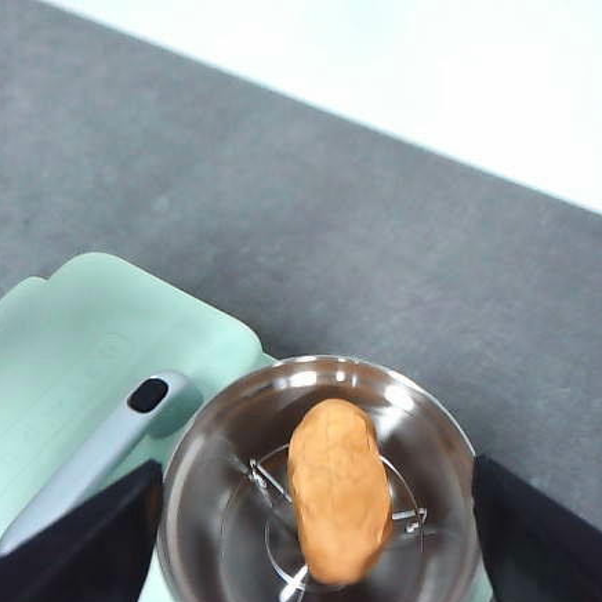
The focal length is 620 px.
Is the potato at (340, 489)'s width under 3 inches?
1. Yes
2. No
1.
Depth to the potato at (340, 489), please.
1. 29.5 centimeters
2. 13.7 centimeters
1.
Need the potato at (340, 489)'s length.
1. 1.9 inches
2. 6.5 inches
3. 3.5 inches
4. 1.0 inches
3.
